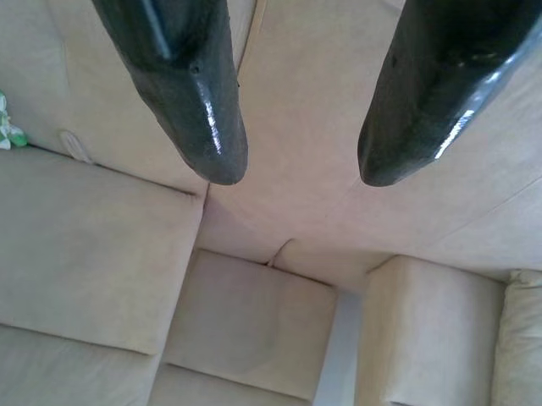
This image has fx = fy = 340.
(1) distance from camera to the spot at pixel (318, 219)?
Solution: 87.8 cm.
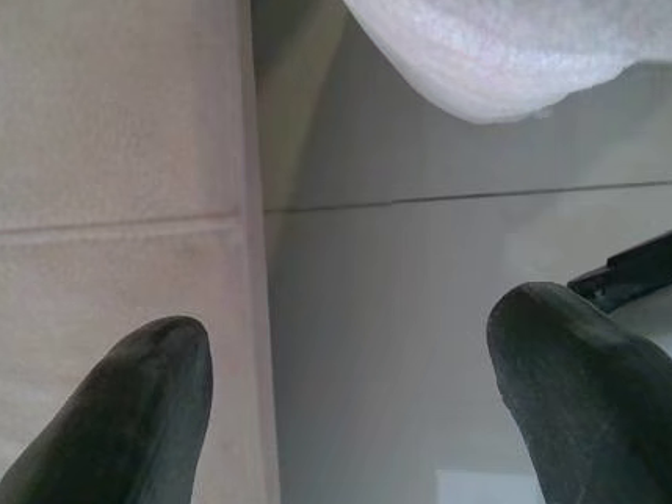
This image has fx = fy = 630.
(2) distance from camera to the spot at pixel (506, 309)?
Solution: 9.9 cm.
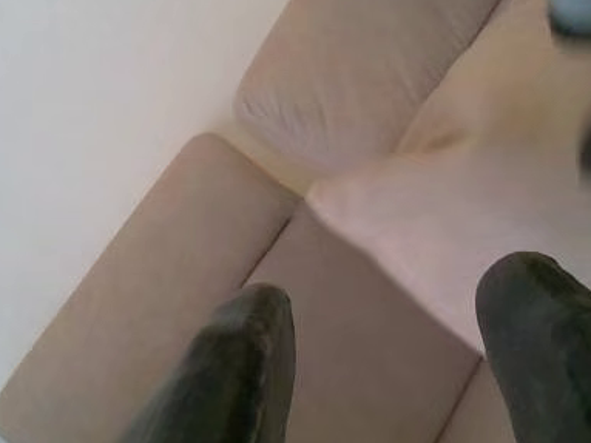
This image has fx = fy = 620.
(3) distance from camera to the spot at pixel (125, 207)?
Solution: 96.2 cm.
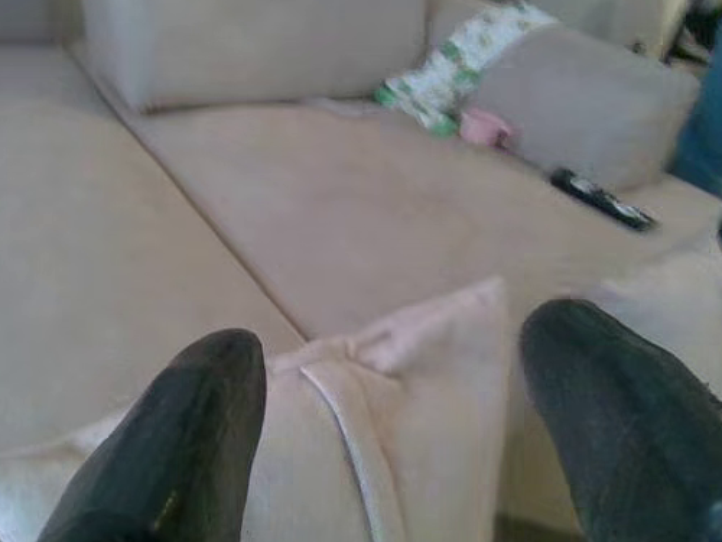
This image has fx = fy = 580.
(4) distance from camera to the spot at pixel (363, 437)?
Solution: 25.8 cm.
